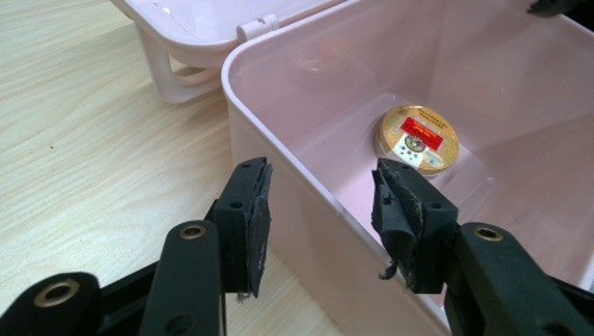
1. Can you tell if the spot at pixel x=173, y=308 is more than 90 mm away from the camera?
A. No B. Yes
A
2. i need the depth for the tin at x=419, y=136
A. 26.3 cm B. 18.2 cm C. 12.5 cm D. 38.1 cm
A
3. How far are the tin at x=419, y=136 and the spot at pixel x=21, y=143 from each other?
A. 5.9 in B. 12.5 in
B
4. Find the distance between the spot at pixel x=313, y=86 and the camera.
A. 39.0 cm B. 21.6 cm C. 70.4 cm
B
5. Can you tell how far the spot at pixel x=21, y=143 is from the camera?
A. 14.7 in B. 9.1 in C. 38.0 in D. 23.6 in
B
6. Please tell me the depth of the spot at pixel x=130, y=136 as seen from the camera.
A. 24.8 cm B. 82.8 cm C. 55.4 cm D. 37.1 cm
A
